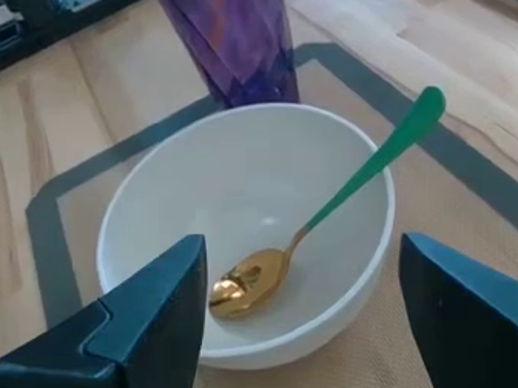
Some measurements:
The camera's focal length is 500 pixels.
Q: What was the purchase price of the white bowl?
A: The purchase price of the bowl cannot be determined from the photo.
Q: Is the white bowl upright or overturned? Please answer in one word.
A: Upright
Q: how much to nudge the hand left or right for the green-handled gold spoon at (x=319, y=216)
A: 1.6 cm right
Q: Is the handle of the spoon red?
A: No, the handle of the spoon is green.
